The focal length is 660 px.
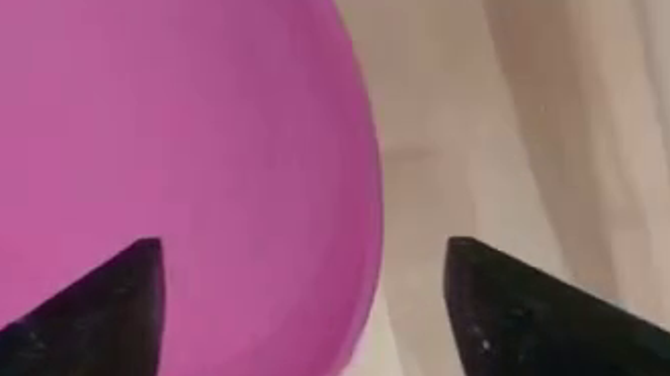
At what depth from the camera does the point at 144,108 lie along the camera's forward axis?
16.0 cm

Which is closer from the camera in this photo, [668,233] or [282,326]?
[282,326]

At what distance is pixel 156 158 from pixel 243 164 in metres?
0.024

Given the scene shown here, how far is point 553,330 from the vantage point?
8.0 centimetres

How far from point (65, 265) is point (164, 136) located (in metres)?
0.063

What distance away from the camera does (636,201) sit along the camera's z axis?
0.259 metres

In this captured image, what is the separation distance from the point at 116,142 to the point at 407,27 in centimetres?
13.6

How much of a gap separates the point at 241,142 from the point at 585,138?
15.2 centimetres

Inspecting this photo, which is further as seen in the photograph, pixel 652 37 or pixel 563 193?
pixel 563 193

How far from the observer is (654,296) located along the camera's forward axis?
26.8cm

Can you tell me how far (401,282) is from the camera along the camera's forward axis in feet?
0.962

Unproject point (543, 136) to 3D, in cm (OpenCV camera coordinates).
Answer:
(7.8, -2.0, 26.0)

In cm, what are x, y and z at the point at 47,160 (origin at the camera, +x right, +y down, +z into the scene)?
(-8.2, -0.8, 17.8)

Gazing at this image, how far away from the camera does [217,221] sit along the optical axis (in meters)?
0.163

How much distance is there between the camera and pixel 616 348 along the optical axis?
0.074m

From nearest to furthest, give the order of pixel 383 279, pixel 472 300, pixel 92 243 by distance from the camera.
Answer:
pixel 472 300 → pixel 92 243 → pixel 383 279

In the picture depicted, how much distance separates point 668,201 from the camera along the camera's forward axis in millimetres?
256

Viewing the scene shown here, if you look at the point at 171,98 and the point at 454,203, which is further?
the point at 454,203

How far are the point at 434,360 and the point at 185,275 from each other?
0.163 meters

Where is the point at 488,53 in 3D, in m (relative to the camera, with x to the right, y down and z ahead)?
(0.057, -0.051, 0.255)

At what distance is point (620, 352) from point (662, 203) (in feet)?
0.672

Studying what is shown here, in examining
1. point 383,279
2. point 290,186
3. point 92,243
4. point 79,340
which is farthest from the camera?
point 383,279

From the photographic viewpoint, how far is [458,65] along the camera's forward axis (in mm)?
259
